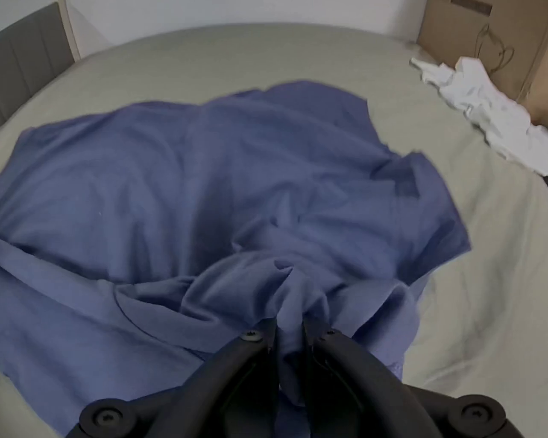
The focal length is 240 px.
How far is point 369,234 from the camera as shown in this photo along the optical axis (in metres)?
0.15

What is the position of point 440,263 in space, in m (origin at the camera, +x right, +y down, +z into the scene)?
(0.105, 0.029, 0.129)

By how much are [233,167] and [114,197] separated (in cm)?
10.9

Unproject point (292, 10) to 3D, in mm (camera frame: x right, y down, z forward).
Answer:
(48, -739, 648)

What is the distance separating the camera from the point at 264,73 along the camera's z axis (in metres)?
0.35

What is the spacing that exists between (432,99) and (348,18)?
0.61 meters

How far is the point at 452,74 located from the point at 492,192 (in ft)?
1.10

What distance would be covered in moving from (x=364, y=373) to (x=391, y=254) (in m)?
0.10

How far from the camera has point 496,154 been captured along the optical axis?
231 millimetres

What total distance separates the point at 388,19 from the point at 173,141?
90.0 centimetres

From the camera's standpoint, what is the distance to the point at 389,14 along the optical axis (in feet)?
1.93

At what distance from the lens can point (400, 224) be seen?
0.15 metres

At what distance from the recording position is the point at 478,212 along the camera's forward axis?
17.7cm

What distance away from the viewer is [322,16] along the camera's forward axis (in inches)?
25.62

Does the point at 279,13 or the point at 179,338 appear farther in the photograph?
the point at 279,13

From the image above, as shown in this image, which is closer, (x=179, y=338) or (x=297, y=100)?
(x=179, y=338)

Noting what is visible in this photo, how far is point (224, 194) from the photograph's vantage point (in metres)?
0.18

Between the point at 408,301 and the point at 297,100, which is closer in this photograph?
the point at 408,301

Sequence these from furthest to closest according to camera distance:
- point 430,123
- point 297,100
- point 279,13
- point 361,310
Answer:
1. point 279,13
2. point 430,123
3. point 297,100
4. point 361,310

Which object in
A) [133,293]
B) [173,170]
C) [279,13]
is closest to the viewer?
[133,293]

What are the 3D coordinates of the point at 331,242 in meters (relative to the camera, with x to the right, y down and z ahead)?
(0.036, 0.015, 0.151)

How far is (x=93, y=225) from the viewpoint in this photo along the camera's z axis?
0.17 m

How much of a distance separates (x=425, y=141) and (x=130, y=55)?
798mm
